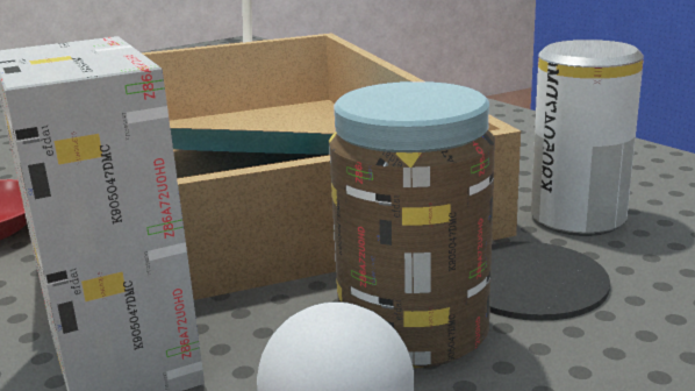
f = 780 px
Of the two, the ball at (335, 383) and the jar at (416, 212), which one is farther back? the jar
Not the pixel distance, the real one: how far is the plate at (250, 141) from the ball at (335, 383)? approximately 11.4 inches
Looking at this photo, is the plate at (250, 141) or the point at (91, 118) farther from where the picture was taken? the plate at (250, 141)
Depth order question: does the point at (406, 340) come after the point at (9, 206) going away from the camera? nope
Can you tell how far the point at (679, 319) is from the camera? approximately 16.7 inches
Please give distance of the jar at (416, 212) from the point at (131, 63). approximately 5.6 inches
So how far away from us is the point at (131, 63) in this picture? approximately 13.3 inches
How far is the point at (67, 347) from where the picture was taken? approximately 13.8 inches
